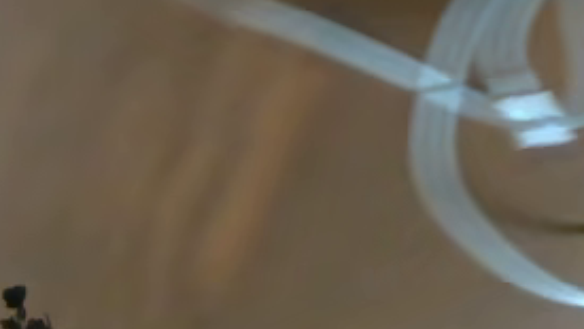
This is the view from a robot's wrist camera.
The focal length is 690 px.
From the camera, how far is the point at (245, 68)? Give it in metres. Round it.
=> 0.25
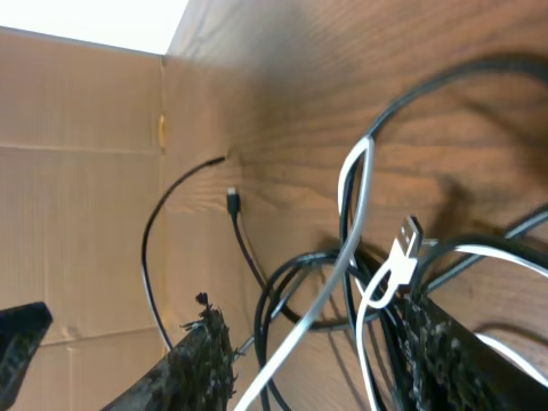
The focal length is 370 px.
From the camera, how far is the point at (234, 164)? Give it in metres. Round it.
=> 0.40
